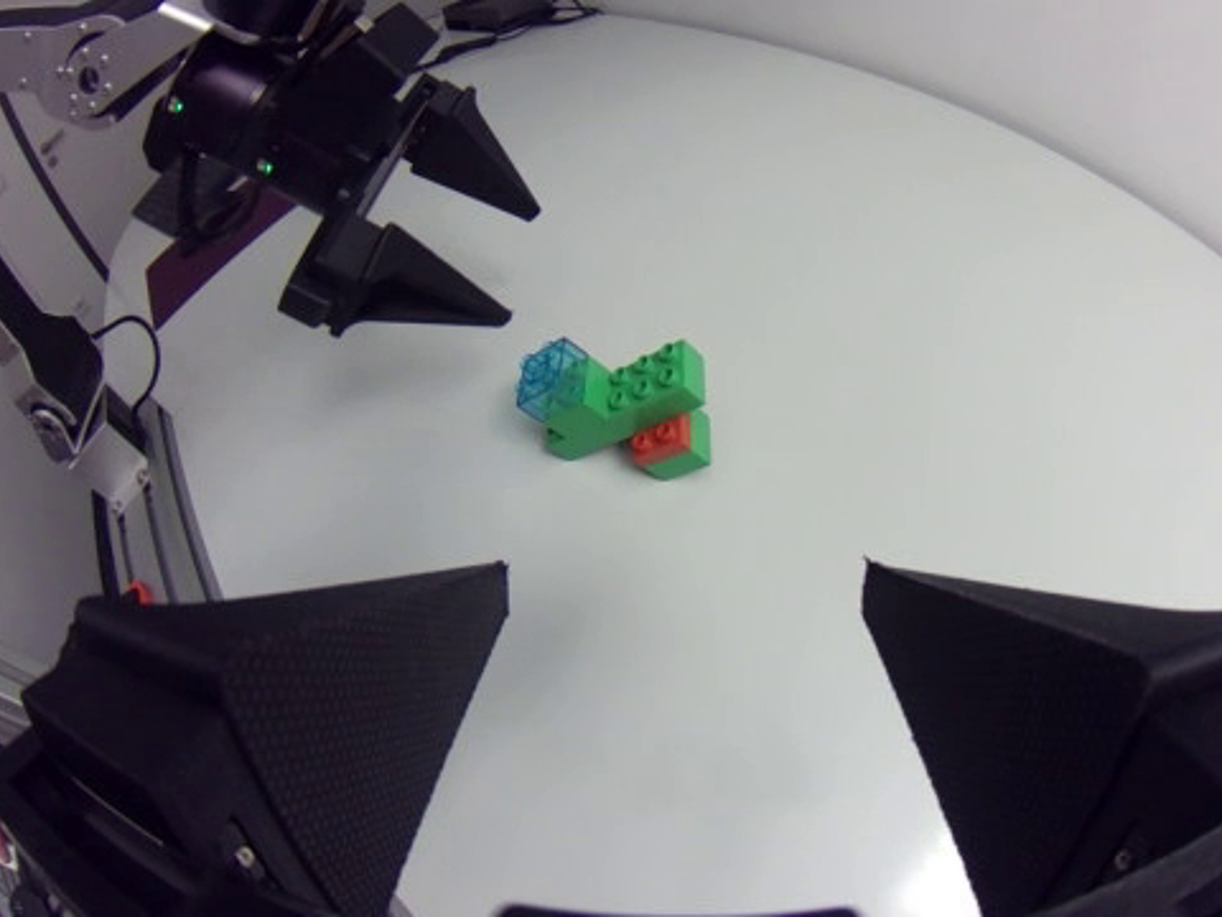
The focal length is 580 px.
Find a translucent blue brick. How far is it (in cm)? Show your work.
Pixel: (548, 365)
Opposite edges: (521, 410), (567, 340)
Apparent size = √((567 − 521)² + (410 − 340)²) = 84 px
Physical size ≈ 4.3 cm
Depth = focal length × physical size ÷ apparent size = 580 × 4.3 ÷ 84 = 29.7 cm
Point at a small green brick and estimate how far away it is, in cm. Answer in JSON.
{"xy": [668, 469], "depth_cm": 30.9}
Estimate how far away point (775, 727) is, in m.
0.24
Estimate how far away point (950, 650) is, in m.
0.08
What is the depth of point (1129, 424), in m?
0.32
